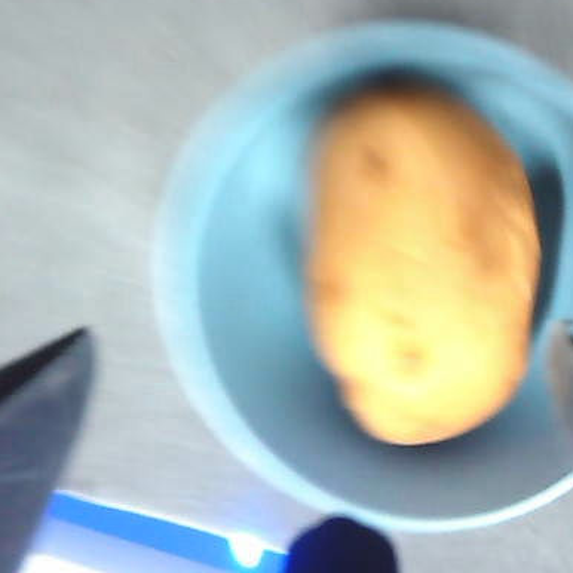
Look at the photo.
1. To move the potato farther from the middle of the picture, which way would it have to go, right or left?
Right
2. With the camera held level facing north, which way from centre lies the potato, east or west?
East
